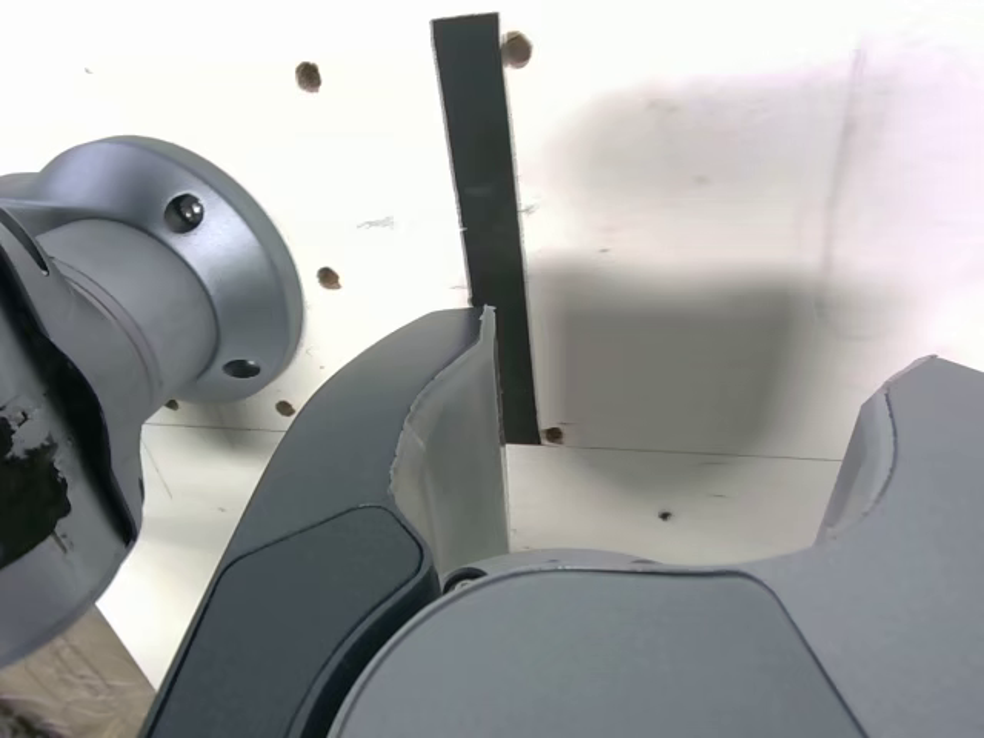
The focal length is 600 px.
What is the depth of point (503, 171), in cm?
18.6
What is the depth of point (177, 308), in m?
0.195
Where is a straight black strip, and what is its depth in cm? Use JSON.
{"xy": [466, 42], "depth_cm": 16.8}
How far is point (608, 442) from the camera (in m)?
0.233
